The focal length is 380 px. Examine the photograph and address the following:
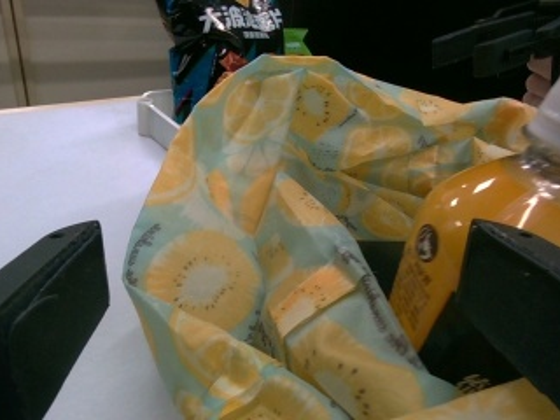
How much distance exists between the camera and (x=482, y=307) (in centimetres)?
8.7

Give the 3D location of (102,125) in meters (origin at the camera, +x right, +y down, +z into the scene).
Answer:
(-0.192, -0.092, 0.394)

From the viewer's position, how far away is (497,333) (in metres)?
0.083

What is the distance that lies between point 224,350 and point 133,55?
5.527ft

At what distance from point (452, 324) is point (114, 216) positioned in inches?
9.43

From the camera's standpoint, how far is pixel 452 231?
0.101 metres

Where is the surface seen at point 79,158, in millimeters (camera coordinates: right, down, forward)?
(-183, -47, 330)

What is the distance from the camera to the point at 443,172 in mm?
241

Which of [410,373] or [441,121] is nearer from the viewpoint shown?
[410,373]

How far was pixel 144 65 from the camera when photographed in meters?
1.596

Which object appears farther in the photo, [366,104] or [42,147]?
[42,147]

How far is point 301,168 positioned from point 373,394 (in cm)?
13.8

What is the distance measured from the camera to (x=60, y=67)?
1341 millimetres

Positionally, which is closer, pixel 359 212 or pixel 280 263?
pixel 280 263

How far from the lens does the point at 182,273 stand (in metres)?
0.150

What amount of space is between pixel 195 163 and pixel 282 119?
0.172ft

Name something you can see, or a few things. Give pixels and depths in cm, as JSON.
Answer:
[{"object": "bottle", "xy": [515, 214], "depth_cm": 9.8}]

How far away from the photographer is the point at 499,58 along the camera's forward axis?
0.289 m
